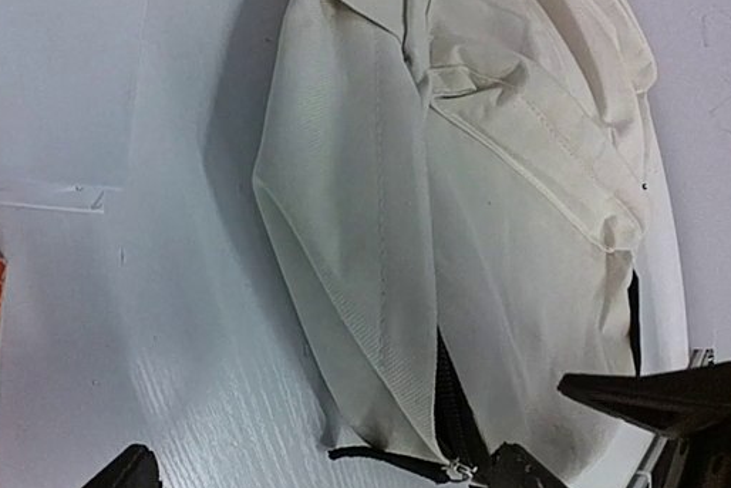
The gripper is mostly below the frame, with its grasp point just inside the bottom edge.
Relative to the jaws and in their own frame, the bag located at <485, 177> is 7.6 centimetres right, 0.8 centimetres up and 15.8 centimetres forward.
